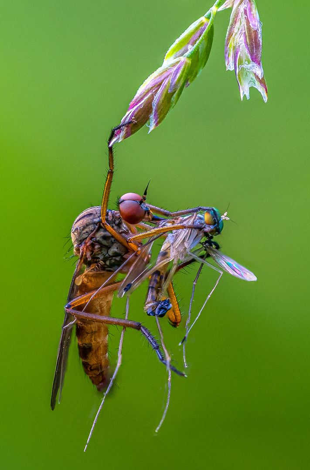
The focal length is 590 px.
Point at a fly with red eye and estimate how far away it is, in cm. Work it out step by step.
Location: (100, 280)
Opposite edges: (53, 407), (121, 125)
Span in pixels = √((121 − 53)² + (407 − 125)²) = 290 px
Physical span ≈ 1.6 cm
Depth = focal length × physical span / span in pixels = 590 × 1.6 / 290 = 3.3 cm
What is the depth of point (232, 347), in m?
0.036
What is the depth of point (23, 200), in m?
0.039
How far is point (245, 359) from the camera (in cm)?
3.6
